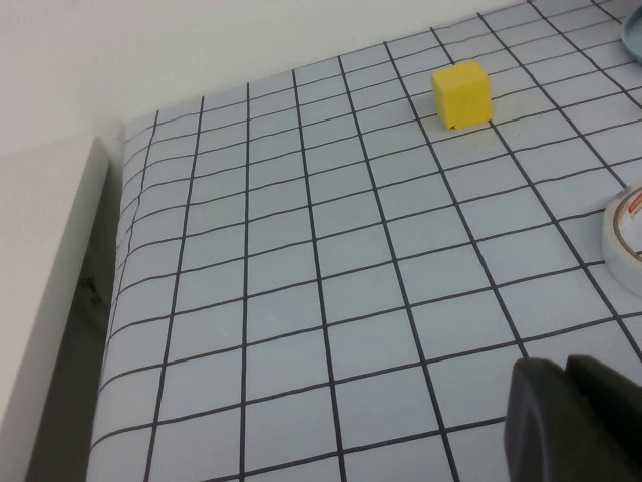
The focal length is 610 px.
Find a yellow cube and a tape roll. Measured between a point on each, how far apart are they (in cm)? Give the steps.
Yellow cube: at (462, 84), depth ~ 44.4 cm
Tape roll: at (623, 215), depth ~ 33.9 cm
Difference across the image ~ 11.9 cm
Depth difference = 44.4 - 33.9 = 10.5 cm
Total distance = sqrt(difference across the image**2 + depth difference**2) = sqrt(11.9**2 + 10.5**2) = 15.9 cm
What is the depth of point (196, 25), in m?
0.590
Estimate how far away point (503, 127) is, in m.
0.453
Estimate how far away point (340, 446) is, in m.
0.285
